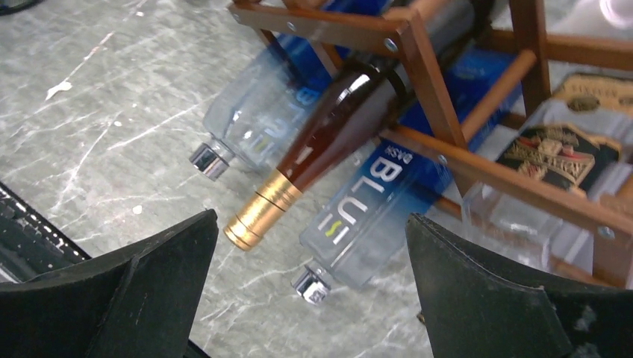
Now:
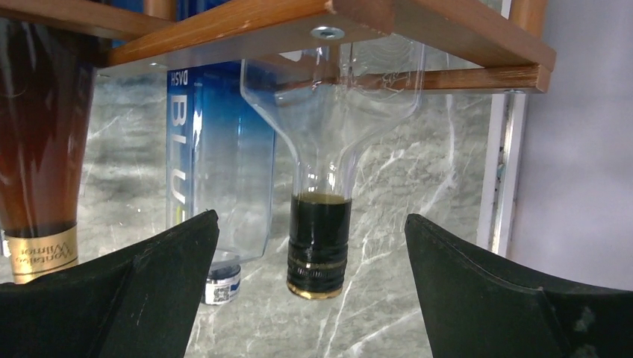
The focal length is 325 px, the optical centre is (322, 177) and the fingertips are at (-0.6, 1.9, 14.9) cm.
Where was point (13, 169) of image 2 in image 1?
[319, 144]
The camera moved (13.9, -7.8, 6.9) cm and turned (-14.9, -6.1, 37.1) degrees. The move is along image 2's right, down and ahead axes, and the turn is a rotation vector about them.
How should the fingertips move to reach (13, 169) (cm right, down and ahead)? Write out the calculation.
Same point in image 1: (319, 144)
Lens distortion: small
Corrected for the turn = (319, 144) rotated by (14.9, 6.1, -37.1) degrees = (304, 58)
Shift in x = 304 - 13 = 291 px
Pixels from centre = 304 - 322 = -18 px
Depth = (focal length * move right - pixels from centre * move ahead) / shift = (325 * 13.9 - (-18) * 6.9) / 291 = (4517.5 - (-124.2)) / 291 = 4641.7 / 291 = 16.0 cm
Right of the camera ≈ -15.4 cm
Down from the camera ≈ -0.4 cm
From the fingertips = (right, down, depth) - fingertips = (-15.4, -0.4, 16.0) - (-0.6, 1.9, 14.9) = (-14.8, -2.3, 1.1) cm
Between the fingers? no
